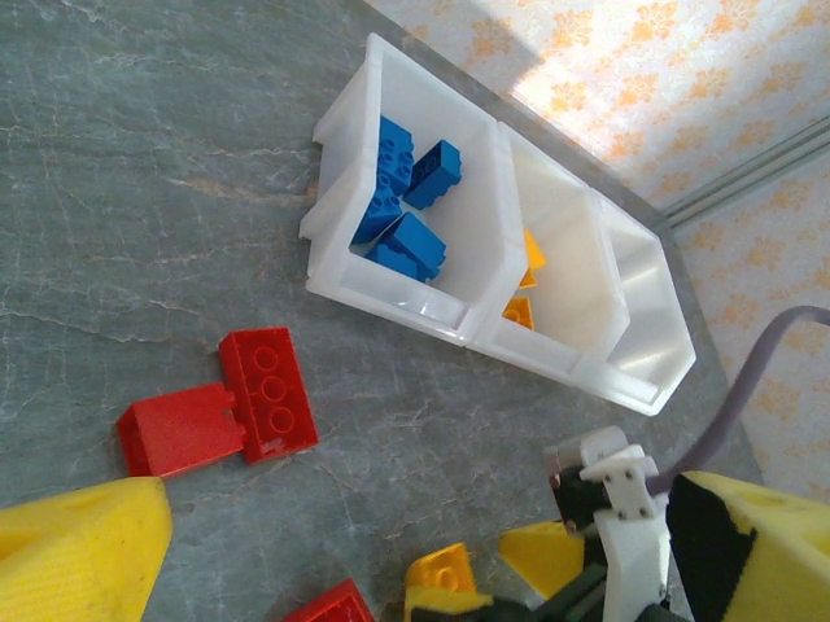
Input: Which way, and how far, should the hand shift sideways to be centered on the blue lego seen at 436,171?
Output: About 15 millimetres right, I think.
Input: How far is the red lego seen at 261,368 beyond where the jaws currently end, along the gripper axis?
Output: Estimated 145 millimetres.
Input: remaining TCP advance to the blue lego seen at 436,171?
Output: The blue lego seen at 436,171: 323 millimetres.
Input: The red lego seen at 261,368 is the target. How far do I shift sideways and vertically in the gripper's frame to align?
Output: Go 76 millimetres left and 63 millimetres down.
